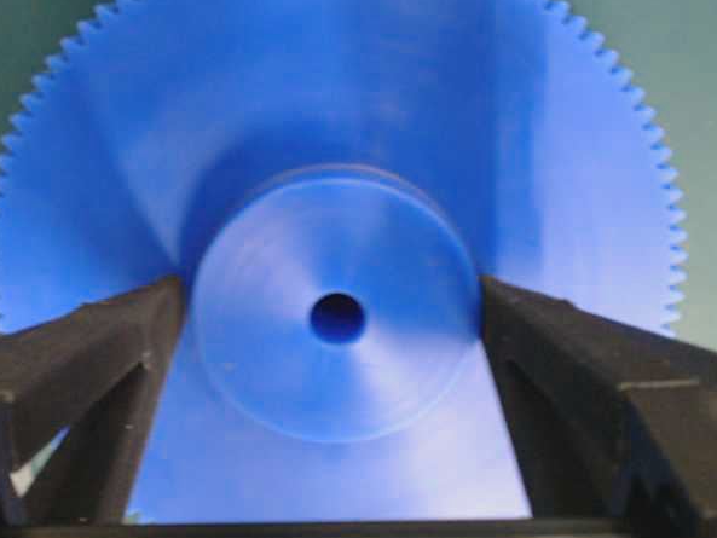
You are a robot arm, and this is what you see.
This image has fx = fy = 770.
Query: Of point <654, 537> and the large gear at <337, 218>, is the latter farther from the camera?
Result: Yes.
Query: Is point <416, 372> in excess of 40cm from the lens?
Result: No.
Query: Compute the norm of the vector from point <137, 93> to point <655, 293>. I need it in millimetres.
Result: 126mm.
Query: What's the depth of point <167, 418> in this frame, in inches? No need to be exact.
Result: 7in.
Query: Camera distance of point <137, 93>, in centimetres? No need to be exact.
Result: 16cm.
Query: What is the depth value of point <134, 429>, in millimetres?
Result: 144mm.
